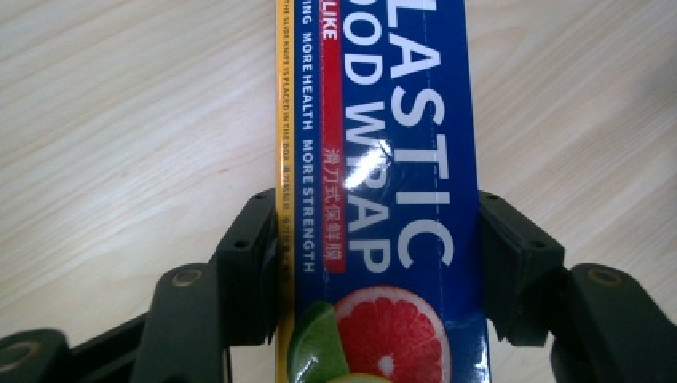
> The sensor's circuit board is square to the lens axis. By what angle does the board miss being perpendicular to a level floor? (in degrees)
About 79 deg
